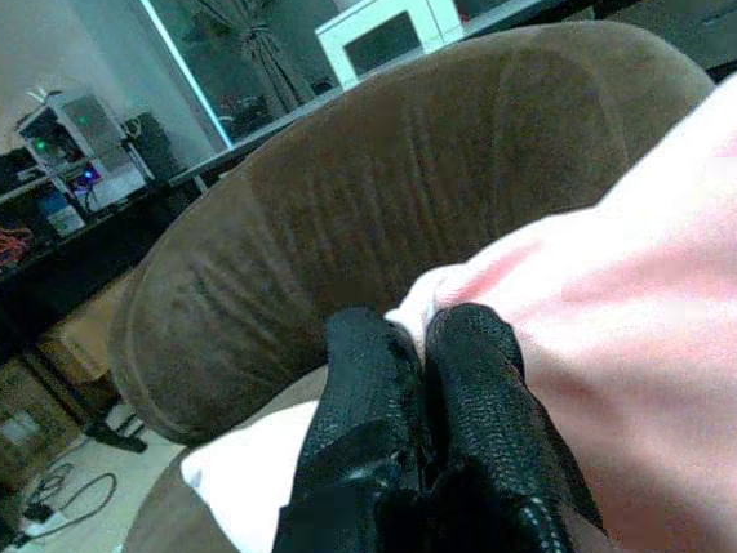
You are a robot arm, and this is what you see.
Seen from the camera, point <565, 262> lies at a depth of 0.102 m.
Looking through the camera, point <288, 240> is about 0.807 m away.
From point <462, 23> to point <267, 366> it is 1.066 m.
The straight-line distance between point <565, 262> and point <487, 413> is 0.049 m.
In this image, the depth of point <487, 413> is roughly 0.064 m.
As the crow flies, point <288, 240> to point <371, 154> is 0.188 m.
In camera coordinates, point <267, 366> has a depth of 0.831 m.
